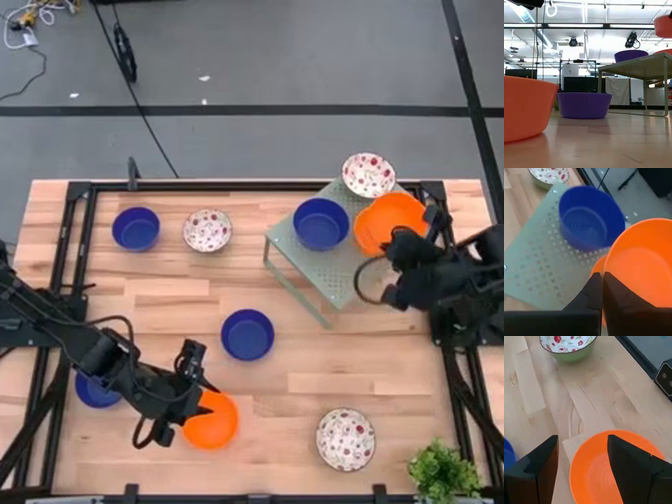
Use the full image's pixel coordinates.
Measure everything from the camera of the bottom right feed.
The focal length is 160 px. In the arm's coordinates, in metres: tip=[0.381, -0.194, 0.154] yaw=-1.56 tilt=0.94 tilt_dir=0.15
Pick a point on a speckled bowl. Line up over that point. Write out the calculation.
Speckled bowl: at (569, 337)
Where the gripper would land: (597, 484)
Error right in the picture ≈ -0.031 m
Error up in the picture ≈ 0.306 m
Picture right, in the arm's axes = (cos(yaw), sin(yaw)) = (cos(-1.56), sin(-1.56)) = (0.011, -1.000)
Picture up, in the arm's axes = (-sin(yaw), cos(yaw)) = (1.000, 0.011)
Move = error right · picture right + error up · picture up = -0.031 · (0.011, -1.000) + 0.306 · (1.000, 0.011) = (0.306, 0.034) m
Target = tip + move = (0.381, -0.194) + (0.306, 0.034) = (0.687, -0.160) m
Length of the move = √(0.306² + 0.034²) = 0.308 m
Lined up before the move (within 0.02 m)? 0.308 ≥ 0.02, so no
